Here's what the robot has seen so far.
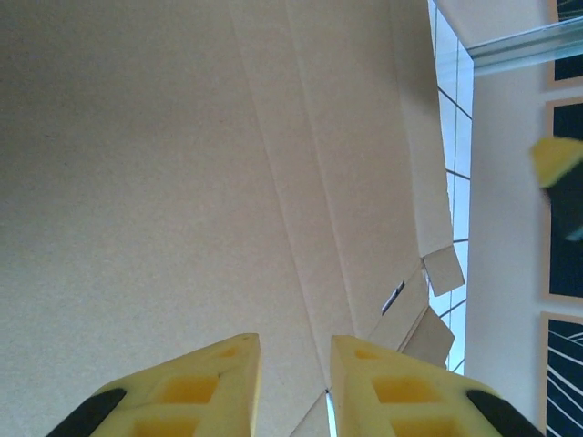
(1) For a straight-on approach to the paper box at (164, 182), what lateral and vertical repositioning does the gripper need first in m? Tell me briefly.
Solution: You'd go 0.059 m to the left and 0.015 m up.
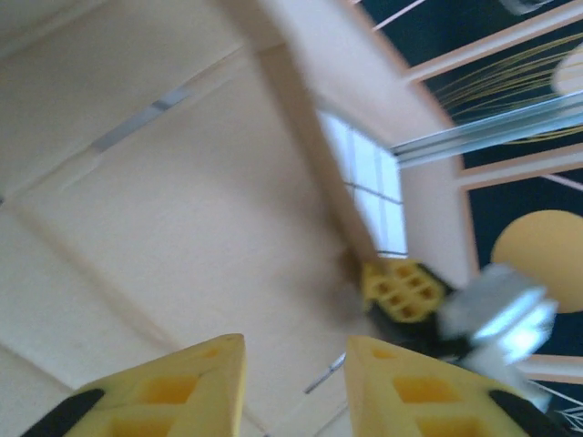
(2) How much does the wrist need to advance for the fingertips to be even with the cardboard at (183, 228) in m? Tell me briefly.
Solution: Looks like 0.198 m.
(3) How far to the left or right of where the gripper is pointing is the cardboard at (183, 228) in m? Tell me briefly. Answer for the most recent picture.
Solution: Maybe 0.091 m to the left.
